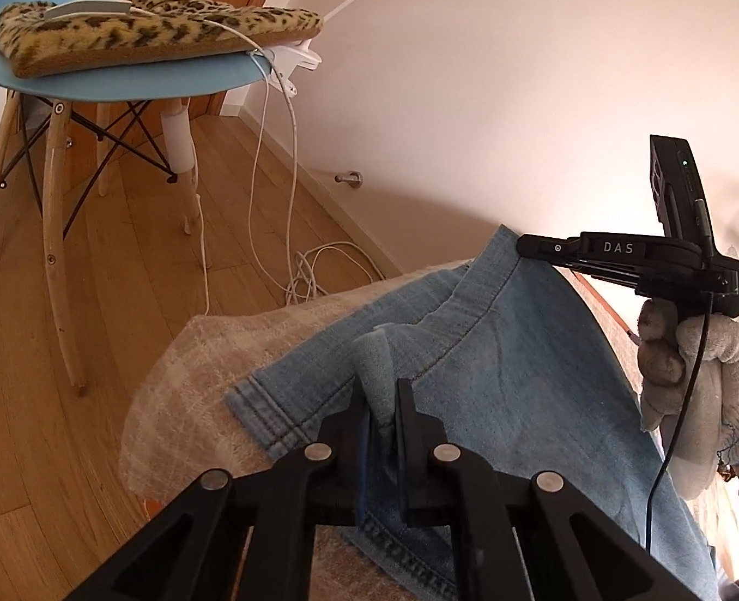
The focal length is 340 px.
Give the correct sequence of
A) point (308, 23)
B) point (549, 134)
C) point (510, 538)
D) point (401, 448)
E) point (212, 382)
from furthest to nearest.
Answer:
1. point (549, 134)
2. point (308, 23)
3. point (212, 382)
4. point (401, 448)
5. point (510, 538)

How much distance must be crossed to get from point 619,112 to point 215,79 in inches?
25.58

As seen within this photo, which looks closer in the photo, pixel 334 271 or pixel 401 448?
pixel 401 448

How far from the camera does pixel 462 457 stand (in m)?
0.074

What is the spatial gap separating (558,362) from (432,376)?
0.116m

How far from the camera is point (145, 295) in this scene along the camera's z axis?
0.513 metres

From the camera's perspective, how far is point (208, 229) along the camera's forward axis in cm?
68.9

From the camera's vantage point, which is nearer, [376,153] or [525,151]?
[525,151]

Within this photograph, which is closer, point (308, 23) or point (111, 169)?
point (308, 23)

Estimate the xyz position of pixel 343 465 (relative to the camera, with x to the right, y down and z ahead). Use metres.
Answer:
(-0.007, 0.041, 0.077)

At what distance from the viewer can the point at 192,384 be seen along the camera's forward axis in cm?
12.8

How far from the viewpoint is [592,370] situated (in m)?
0.201

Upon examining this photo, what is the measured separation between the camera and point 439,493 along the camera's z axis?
2.70 inches

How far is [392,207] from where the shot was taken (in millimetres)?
803

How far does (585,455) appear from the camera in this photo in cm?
17.0

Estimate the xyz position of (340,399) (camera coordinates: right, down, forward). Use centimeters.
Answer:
(-1.2, 4.1, 13.6)

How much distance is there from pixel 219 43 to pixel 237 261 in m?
0.504

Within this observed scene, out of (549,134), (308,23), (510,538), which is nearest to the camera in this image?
(510,538)

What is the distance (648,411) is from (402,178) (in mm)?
715

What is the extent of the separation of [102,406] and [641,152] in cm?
99.2

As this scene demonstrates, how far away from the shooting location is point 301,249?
30.66 inches

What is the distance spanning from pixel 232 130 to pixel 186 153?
2.715ft

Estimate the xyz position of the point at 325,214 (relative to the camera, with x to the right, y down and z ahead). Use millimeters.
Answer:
(-124, -241, 919)
